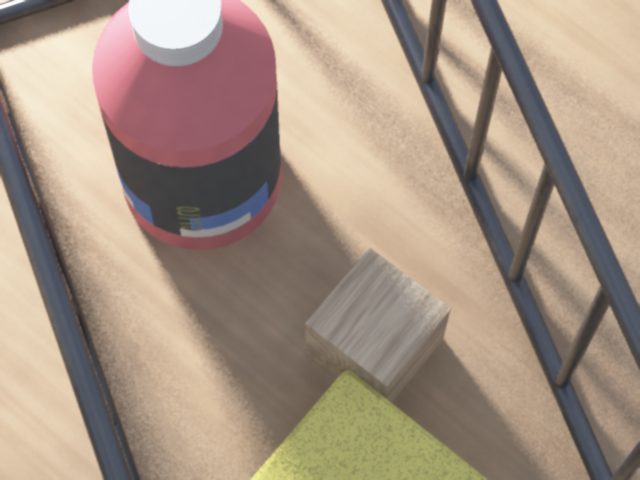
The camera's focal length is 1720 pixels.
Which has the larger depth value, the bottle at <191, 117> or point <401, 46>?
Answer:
Point <401, 46> is the farther one.
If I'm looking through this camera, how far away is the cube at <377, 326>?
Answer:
Around 634 millimeters.
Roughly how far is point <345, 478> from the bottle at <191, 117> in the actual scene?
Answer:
Roughly 143 millimeters in a straight line.
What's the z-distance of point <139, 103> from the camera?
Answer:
585 millimeters, roughly.
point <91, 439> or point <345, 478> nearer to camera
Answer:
Point <91, 439> is closer.
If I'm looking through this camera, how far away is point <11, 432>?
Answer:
Roughly 659 millimeters from the viewpoint.
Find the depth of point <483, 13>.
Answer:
The depth is 575 millimeters.
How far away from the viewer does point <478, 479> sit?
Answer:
Roughly 622 millimeters from the viewpoint.
